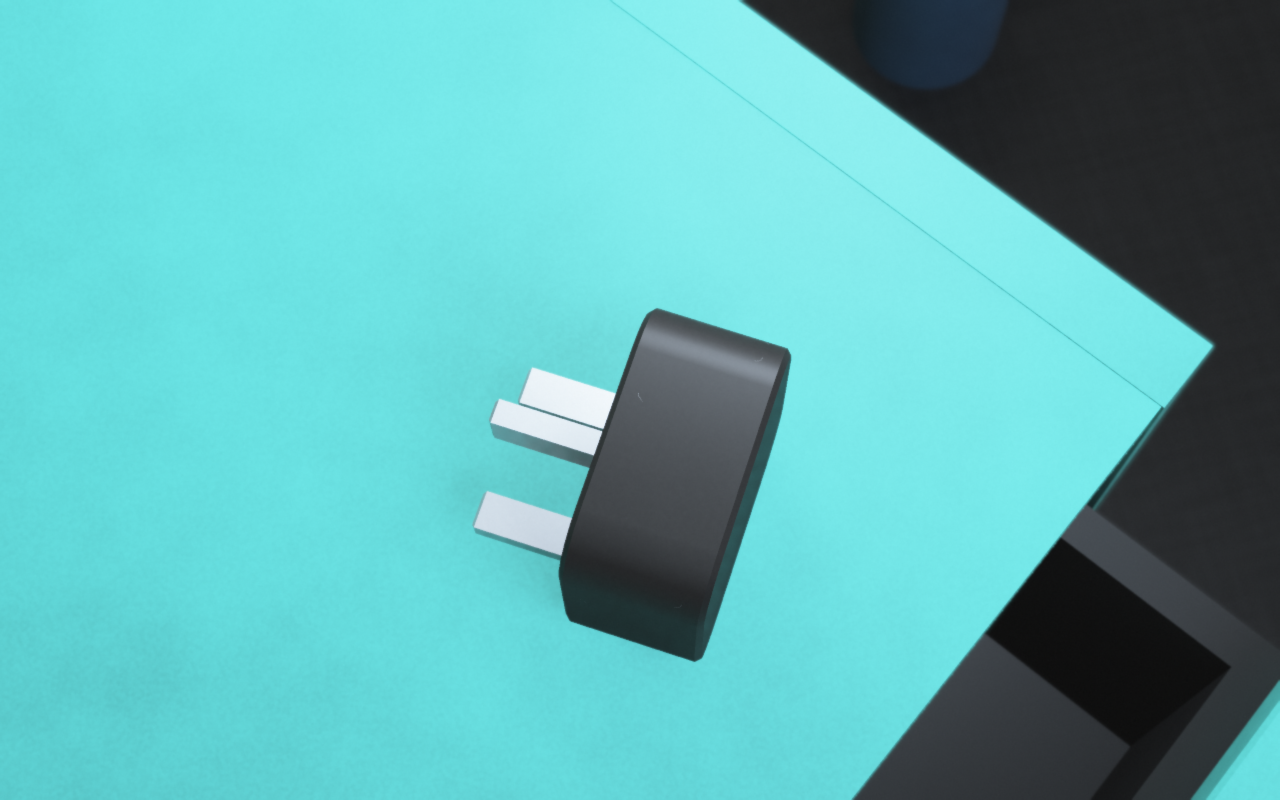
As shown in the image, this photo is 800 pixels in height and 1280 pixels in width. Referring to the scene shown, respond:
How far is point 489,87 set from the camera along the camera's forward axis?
15.44 inches

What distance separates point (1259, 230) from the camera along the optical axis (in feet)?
3.610

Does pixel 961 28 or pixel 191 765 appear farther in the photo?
pixel 961 28

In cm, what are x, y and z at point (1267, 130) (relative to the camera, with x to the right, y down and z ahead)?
(31.7, -13.6, 111.7)

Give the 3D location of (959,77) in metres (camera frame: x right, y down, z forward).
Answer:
(0.162, -0.164, 1.121)

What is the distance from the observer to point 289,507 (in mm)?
369

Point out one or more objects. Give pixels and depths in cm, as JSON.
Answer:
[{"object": "charger", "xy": [649, 478], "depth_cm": 32.3}]

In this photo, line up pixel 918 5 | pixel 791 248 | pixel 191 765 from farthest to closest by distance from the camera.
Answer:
pixel 918 5, pixel 791 248, pixel 191 765

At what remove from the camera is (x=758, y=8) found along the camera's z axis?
3.743 feet

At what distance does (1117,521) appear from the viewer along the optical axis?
3.461ft

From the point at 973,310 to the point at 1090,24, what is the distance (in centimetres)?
79.8

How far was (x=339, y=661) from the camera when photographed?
1.183 feet

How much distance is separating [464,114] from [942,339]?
9.3cm

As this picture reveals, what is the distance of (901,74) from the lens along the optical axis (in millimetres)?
1116

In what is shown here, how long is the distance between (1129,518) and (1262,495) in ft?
0.214

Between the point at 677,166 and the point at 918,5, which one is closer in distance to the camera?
the point at 677,166

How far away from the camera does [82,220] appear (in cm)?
38.5

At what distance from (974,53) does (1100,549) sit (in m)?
0.730
